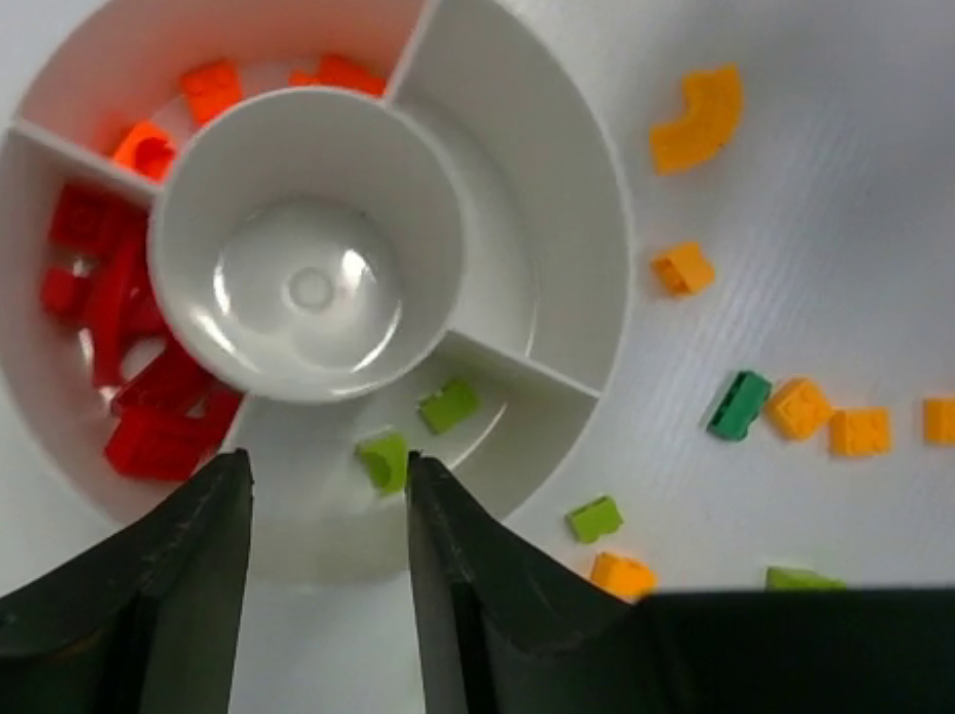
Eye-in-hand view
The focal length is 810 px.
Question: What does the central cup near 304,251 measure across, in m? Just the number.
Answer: 0.061

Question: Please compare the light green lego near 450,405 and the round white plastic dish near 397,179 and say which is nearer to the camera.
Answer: round white plastic dish

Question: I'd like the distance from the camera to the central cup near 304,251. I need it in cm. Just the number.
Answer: 24.6

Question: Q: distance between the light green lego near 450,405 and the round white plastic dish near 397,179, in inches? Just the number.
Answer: 3.8

